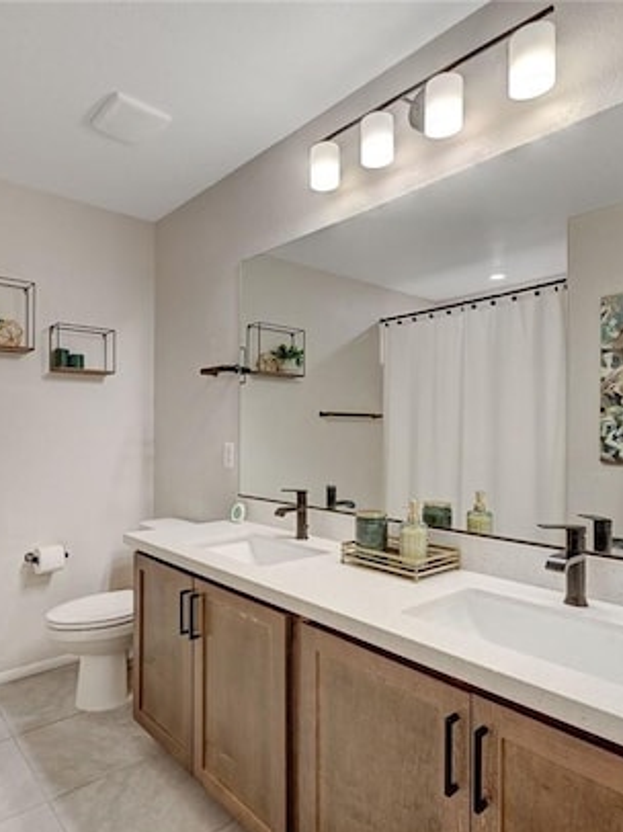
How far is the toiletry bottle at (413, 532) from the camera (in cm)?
156.1
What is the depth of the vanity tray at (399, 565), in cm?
158.5
